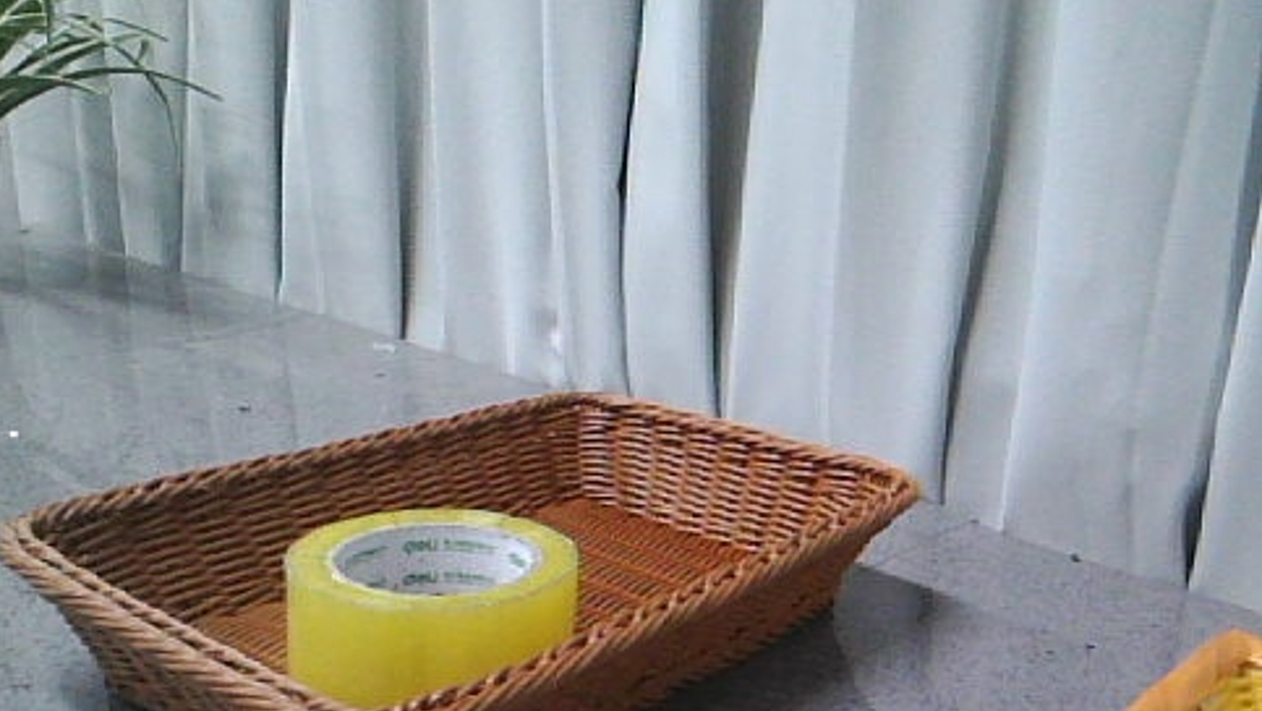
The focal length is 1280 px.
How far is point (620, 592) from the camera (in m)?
0.599
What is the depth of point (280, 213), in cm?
117.9
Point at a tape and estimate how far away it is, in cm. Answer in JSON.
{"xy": [414, 602], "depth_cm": 45.7}
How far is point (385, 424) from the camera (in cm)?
86.3
